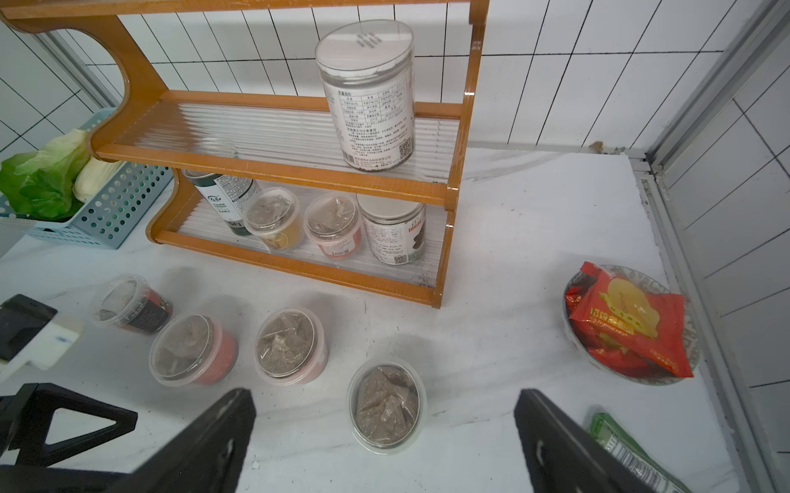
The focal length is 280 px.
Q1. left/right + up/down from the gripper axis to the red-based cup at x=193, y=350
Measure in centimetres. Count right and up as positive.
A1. -21.9, -15.1

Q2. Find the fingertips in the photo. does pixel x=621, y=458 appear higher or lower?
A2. lower

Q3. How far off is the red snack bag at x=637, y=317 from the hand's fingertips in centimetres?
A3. 30.9

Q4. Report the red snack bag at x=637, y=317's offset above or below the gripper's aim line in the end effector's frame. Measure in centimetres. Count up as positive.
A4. -9.3

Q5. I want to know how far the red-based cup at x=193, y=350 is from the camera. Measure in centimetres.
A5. 31.4

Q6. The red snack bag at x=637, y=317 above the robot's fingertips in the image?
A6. yes

